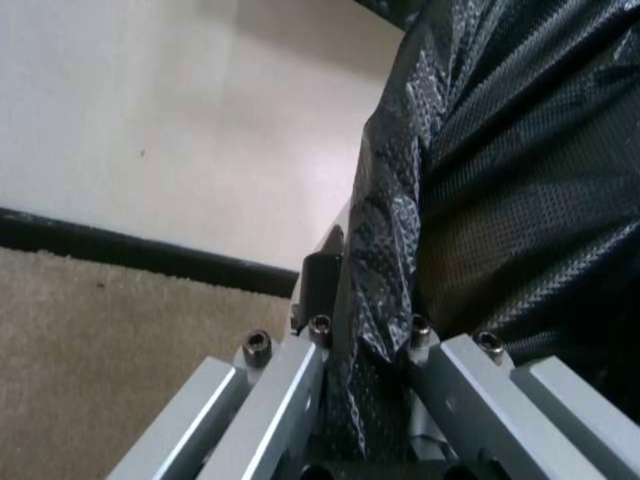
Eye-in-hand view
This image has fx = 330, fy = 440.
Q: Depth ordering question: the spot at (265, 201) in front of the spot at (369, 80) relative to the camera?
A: no
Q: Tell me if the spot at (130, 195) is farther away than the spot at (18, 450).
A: yes
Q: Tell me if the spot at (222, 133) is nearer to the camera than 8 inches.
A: no
